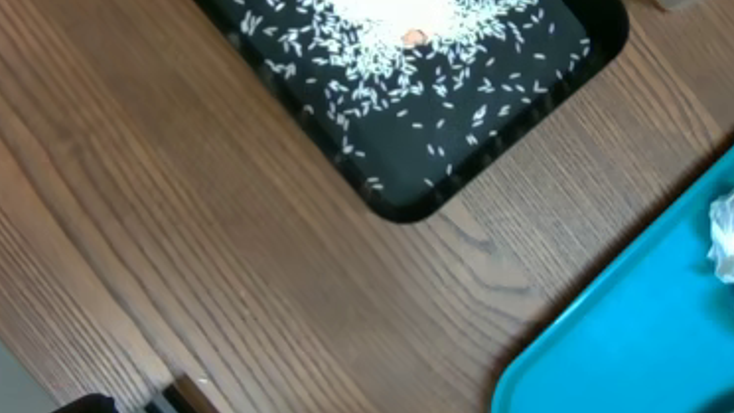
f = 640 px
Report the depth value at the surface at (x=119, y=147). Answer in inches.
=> 15.7 inches
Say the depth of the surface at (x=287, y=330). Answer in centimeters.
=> 39.6 centimeters
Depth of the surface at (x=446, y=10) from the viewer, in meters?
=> 0.391 meters
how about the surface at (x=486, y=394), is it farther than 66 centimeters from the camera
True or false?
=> false
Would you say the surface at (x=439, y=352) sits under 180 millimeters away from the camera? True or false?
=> false
